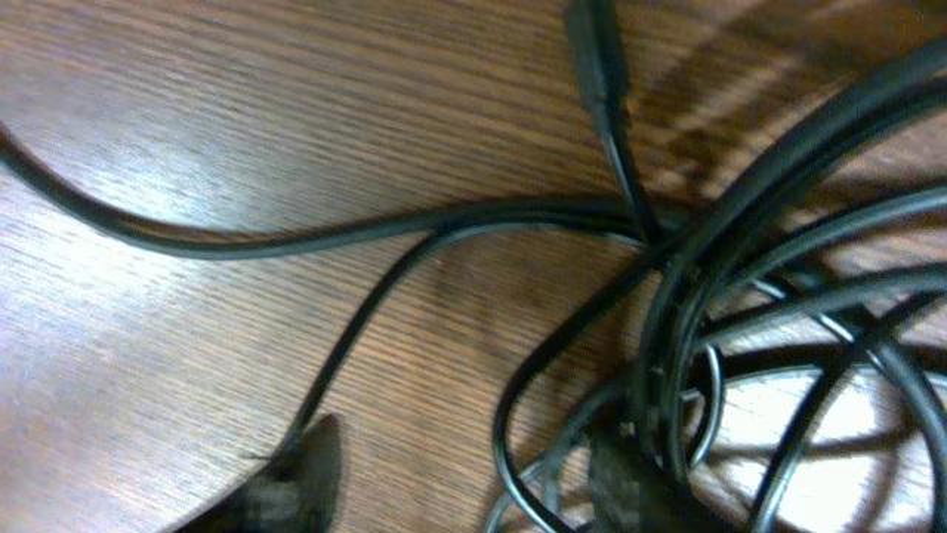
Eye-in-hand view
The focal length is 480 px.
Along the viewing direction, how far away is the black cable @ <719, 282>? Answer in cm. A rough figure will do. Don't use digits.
Eight centimetres.
